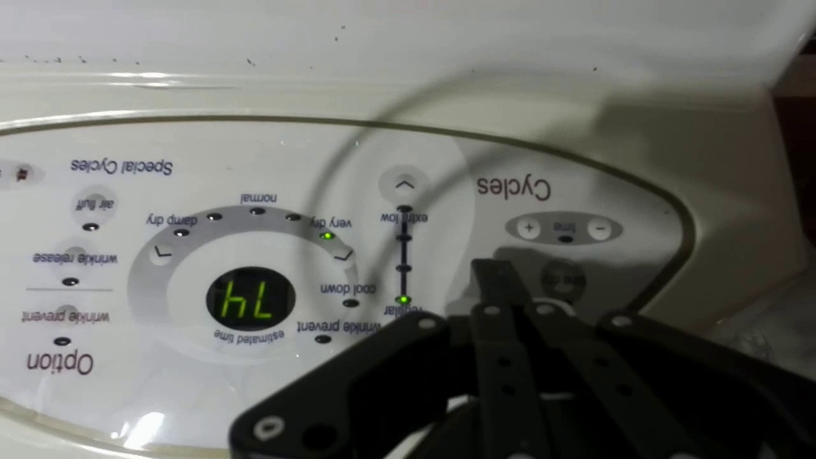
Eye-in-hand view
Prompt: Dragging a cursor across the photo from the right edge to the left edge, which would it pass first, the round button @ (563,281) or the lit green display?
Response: The round button

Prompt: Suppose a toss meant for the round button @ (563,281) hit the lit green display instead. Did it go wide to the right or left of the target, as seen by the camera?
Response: Left

